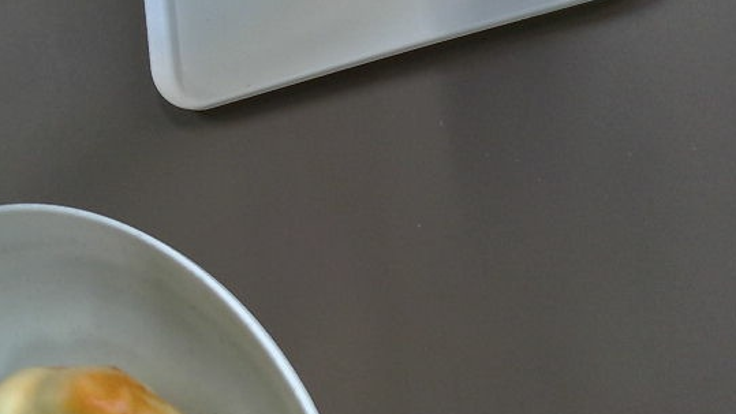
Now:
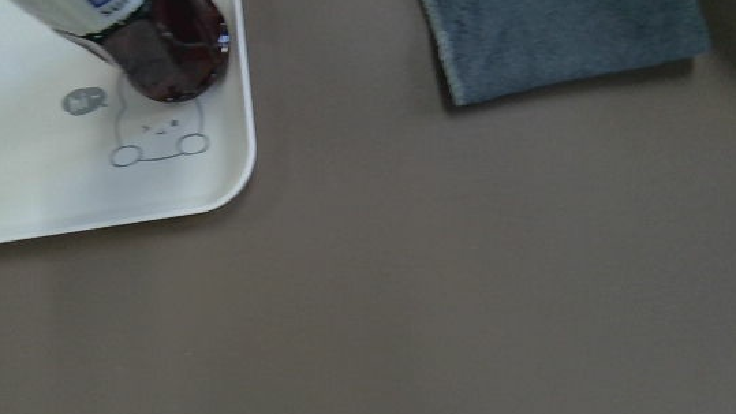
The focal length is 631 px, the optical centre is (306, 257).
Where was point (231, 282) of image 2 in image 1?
[680, 65]
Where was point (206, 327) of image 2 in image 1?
[649, 121]
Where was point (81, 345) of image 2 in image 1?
[484, 159]
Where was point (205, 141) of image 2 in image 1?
out of view
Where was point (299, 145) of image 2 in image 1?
out of view
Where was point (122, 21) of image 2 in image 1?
out of view
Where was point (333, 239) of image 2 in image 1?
out of view
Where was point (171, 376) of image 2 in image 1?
[604, 182]
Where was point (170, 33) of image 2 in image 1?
out of view
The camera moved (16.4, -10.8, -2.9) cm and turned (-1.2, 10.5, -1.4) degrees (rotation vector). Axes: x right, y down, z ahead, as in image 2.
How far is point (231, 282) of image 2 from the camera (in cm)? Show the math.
Match in image 1: (680, 65)
Lens distortion: small
With the camera's turn undone = (680, 65) rotated by (1.2, -10.5, 1.4) degrees = (544, 75)
Shift in x = 544 − 231 = 313 px
Pixels from centre = 544 − 306 = 238 px
Depth = (focal length × move right − pixels from centre × move ahead) ÷ shift = (631 × 16.4 − 238 × (-2.9)) ÷ 313 = (10348.4 − (-690.2)) ÷ 313 = 11038.6 ÷ 313 = 35.3 cm
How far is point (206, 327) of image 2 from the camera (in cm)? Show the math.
Match in image 1: (649, 121)
Lens distortion: small
With the camera's turn undone = (649, 121) rotated by (1.2, -10.5, 1.4) degrees = (516, 125)
Shift in x = 516 − 206 = 310 px
Pixels from centre = 516 − 306 = 210 px
Depth = (focal length × move right − pixels from centre × move ahead) ÷ shift = (631 × 16.4 − 210 × (-2.9)) ÷ 310 = (10348.4 − (-609)) ÷ 310 = 10957.4 ÷ 310 = 35.3 cm
